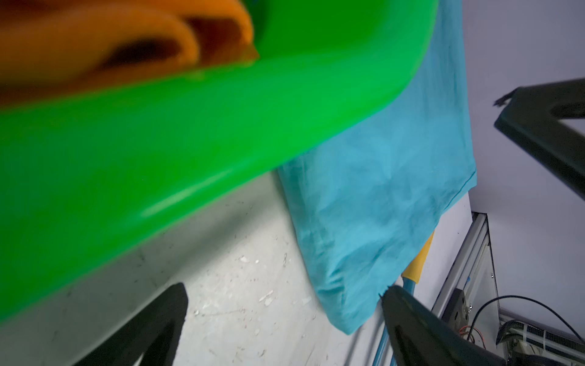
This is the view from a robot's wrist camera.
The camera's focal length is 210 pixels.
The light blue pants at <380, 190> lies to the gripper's right.
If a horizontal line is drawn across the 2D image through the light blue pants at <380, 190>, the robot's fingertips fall below it.
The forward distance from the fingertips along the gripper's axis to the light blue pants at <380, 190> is 3.2 inches.
